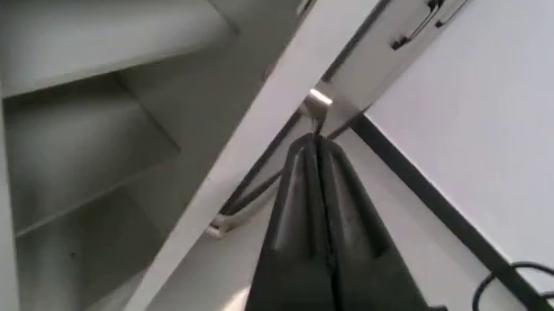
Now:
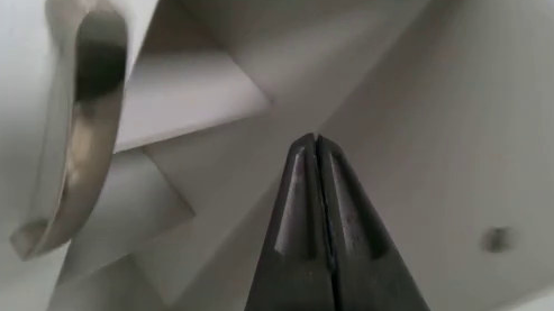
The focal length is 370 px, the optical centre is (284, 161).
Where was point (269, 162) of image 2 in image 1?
[238, 92]
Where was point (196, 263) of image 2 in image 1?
[184, 194]
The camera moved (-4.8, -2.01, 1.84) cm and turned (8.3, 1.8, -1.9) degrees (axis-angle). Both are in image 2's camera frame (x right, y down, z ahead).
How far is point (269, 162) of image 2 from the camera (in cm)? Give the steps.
Same point in image 1: (238, 92)
Lens distortion: small
Corrected for the turn = (238, 92) rotated by (-8.3, -1.8, 1.9) degrees = (228, 145)
Disparity in x = 228 - 269 = -41 px
Pixels from centre = 228 - 284 = -56 px
Depth = (focal length × move right - pixels from centre × move ahead) / disparity = (370 × (-4.8) - (-56) × 1.84) / (-41) = (-1776 - (-103.04)) / (-41) = -1672.96 / (-41) = 40.8 cm
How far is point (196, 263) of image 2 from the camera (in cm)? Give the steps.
Same point in image 1: (184, 194)
Lens distortion: small
Corrected for the turn = (184, 194) rotated by (-8.3, -1.8, 1.9) degrees = (167, 246)
Disparity in x = 167 - 196 = -29 px
Pixels from centre = 167 - 284 = -117 px
Depth = (focal length × move right - pixels from centre × move ahead) / disparity = (370 × (-4.8) - (-117) × 1.84) / (-29) = (-1776 - (-215.28)) / (-29) = -1560.72 / (-29) = 53.8 cm
